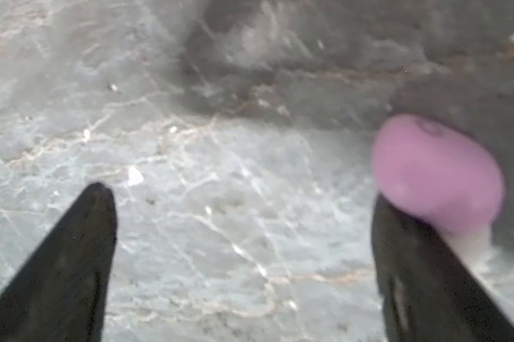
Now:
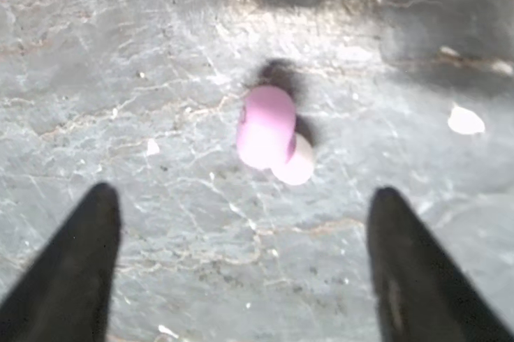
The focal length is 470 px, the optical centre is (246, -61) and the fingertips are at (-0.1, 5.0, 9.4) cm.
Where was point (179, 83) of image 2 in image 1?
[159, 96]
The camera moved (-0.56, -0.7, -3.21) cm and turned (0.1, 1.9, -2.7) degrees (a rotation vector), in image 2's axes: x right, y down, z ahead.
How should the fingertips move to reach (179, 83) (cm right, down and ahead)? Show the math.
In image 1: (159, 96)
Lens distortion: small
With the camera's turn undone = (159, 96) rotated by (-0.1, -1.9, 2.7) degrees = (135, 93)
Parallax in x = 135 - 179 = -44 px
Pixels from centre = 135 - 246 = -111 px
Depth = (focal length · move right - pixels from centre · move ahead) / parallax = (470 · (-0.56) - (-111) · (-3.21)) / (-44) = (-263.2 - 356.31) / (-44) = -619.51 / (-44) = 14.1 cm
Right of the camera ≈ -2.0 cm
Down from the camera ≈ 4.0 cm
Offset = (right, down, depth) - fingertips = (-2.0, 4.0, 14.1) - (-0.1, 5.0, 9.4) = (-1.9, -1.0, 4.7) cm
If I closed now, would that point be between the fingertips? no
